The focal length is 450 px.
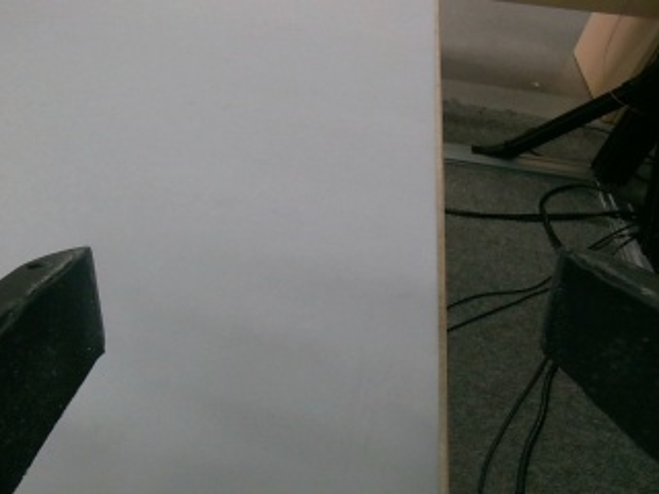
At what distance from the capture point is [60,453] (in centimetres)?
10.9

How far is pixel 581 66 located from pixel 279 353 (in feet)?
6.494

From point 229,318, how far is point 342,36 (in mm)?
219

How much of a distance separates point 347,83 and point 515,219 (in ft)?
3.360

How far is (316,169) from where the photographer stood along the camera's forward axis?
19.2 centimetres

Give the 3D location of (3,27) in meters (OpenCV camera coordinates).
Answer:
(-0.213, -0.143, 0.274)

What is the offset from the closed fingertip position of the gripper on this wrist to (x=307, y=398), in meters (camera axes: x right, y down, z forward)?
(-0.006, 0.034, 0.012)

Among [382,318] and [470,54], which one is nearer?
[382,318]

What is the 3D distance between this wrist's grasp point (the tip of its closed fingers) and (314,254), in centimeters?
4.9

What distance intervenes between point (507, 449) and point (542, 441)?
0.067 metres

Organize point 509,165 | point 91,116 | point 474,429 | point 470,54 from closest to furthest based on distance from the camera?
point 91,116
point 474,429
point 509,165
point 470,54

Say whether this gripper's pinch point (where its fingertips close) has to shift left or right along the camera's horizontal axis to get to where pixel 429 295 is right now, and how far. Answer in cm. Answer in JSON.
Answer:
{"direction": "right", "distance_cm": 3.3}

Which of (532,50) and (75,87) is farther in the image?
(532,50)

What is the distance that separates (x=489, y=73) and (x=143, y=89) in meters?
1.672

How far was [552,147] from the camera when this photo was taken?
135.3cm

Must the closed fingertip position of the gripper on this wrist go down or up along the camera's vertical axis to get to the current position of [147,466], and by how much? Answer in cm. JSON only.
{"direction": "down", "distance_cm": 4.7}

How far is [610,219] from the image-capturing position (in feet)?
3.863

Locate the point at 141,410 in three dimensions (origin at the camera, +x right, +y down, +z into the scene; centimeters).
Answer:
(-5.2, 4.5, 11.8)

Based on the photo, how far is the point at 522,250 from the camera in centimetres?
109.1

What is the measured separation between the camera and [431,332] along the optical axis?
5.64 inches

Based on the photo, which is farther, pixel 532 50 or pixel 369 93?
pixel 532 50

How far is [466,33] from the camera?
1885 millimetres

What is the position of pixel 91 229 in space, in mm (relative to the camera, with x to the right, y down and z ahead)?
(-89, -7, 161)

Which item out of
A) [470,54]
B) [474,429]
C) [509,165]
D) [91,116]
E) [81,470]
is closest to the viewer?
[81,470]

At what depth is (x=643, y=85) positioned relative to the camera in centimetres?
107.5

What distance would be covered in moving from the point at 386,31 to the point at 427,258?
7.68 inches

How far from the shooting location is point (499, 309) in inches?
38.25
